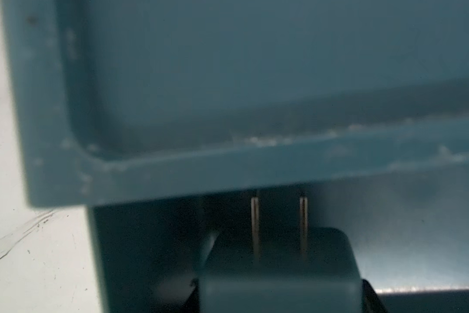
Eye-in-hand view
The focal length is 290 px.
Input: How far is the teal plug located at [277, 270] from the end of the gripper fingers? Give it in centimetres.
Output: It's 3.1 cm.
